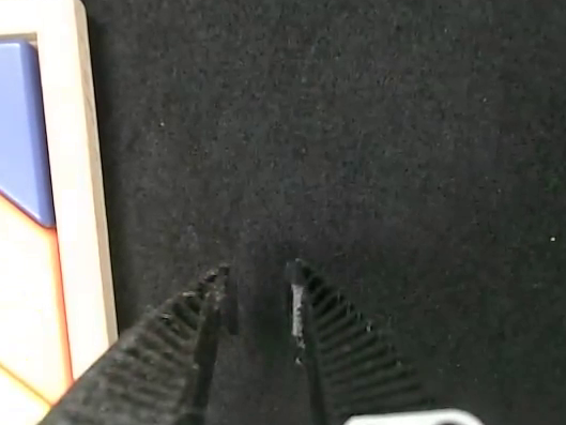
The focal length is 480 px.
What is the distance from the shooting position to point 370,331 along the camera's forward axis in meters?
0.104

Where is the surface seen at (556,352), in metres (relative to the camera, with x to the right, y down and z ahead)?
(0.082, 0.042, 0.143)

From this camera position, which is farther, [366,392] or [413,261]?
[413,261]

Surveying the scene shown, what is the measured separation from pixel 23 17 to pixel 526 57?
0.470 ft

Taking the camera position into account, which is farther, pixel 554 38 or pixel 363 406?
pixel 554 38

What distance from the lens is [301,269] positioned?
0.126 metres

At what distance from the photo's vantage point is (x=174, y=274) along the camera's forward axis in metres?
0.140

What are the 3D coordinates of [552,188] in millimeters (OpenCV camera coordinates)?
(80, -7, 142)

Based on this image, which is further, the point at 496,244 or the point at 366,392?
the point at 496,244

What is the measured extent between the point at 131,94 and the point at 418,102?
8.3cm

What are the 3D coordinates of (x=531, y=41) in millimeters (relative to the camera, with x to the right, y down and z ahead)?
(73, -50, 142)

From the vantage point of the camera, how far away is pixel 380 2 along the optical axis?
141mm

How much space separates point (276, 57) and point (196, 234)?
0.056m

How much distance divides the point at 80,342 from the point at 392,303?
8.9 cm

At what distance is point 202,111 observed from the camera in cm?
14.0

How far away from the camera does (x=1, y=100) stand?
0.136m

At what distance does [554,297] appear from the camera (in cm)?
14.2

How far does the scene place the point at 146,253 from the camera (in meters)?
0.140

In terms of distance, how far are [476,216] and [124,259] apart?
0.103 meters

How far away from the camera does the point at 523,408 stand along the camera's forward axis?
0.143 meters

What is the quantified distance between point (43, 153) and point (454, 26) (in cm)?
12.2
